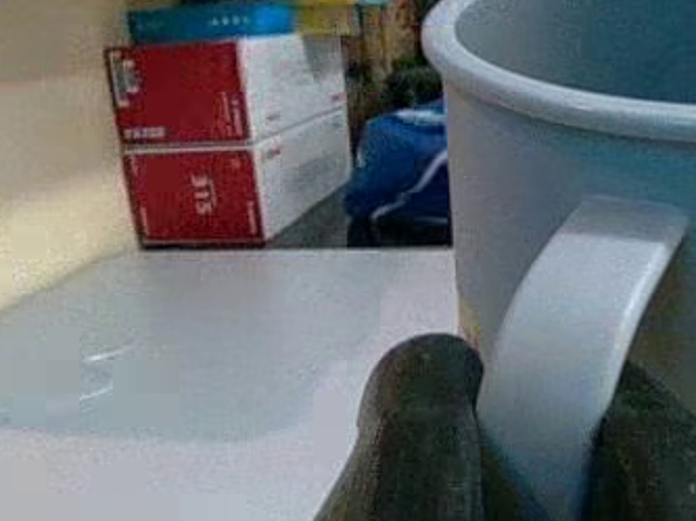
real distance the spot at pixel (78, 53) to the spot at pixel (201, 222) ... 19.5 centimetres
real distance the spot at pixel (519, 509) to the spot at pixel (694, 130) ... 4.0 centimetres
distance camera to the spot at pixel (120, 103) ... 89.7 centimetres
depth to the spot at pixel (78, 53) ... 85.2 centimetres
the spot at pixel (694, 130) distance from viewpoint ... 8.0 centimetres
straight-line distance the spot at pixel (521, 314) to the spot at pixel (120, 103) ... 86.9 centimetres
